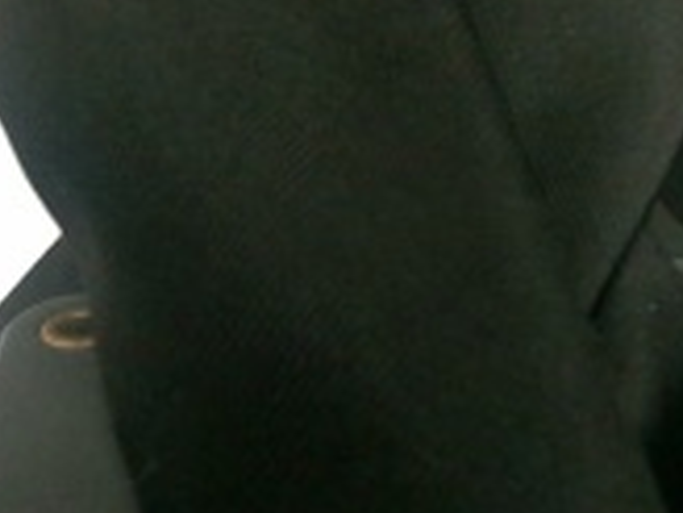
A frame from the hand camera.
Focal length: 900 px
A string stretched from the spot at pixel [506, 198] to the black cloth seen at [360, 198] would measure 0.01 m.
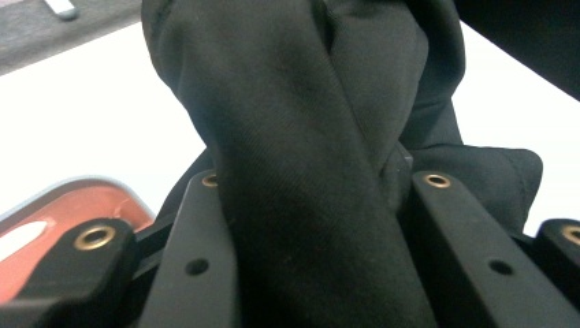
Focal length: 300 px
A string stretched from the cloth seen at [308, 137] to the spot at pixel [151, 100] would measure 0.32 m.
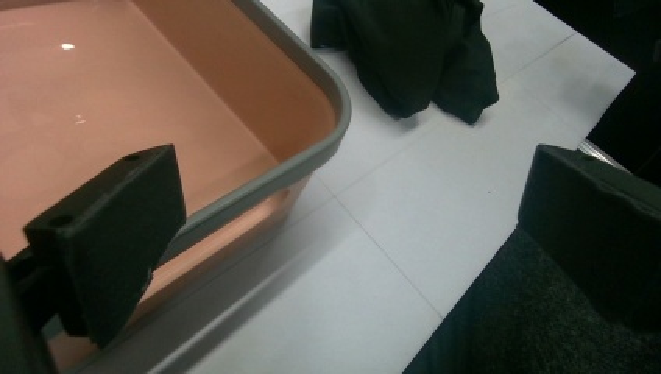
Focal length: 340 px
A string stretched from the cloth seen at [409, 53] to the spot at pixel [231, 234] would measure 0.21 m.
